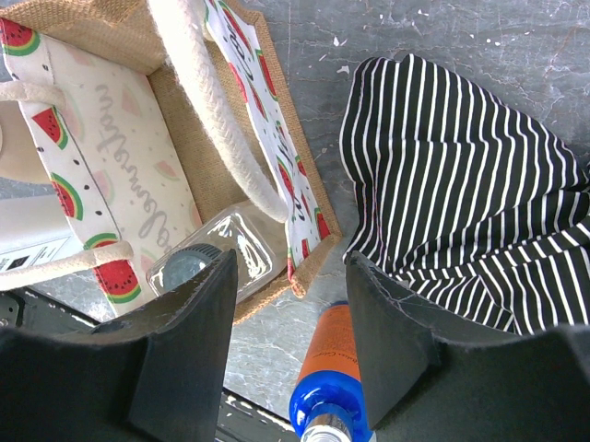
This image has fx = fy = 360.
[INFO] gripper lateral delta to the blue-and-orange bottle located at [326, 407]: Right 2.1 centimetres
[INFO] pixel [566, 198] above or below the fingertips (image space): Above
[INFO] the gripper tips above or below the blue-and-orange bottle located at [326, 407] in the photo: Above
